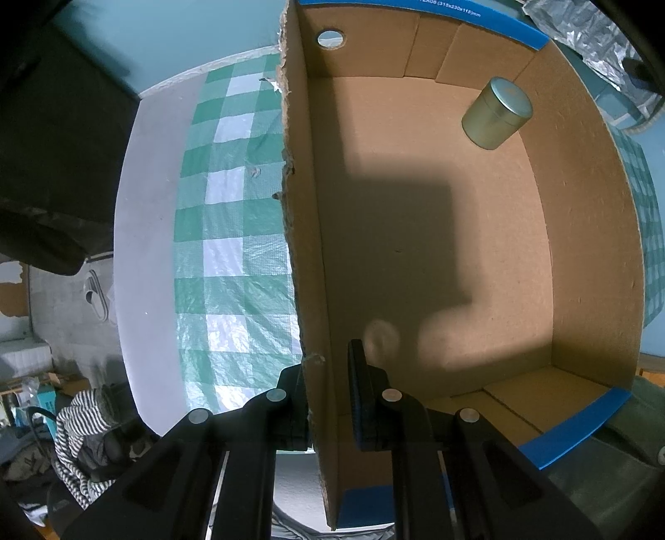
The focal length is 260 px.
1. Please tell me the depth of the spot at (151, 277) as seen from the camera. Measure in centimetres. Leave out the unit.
19
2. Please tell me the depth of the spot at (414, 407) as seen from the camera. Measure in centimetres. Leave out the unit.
7
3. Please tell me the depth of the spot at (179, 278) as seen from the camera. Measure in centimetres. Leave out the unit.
19
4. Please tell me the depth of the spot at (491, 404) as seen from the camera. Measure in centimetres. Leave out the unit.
15
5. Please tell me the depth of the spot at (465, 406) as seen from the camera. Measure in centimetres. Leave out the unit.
16
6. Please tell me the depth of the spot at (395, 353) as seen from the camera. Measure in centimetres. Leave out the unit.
18
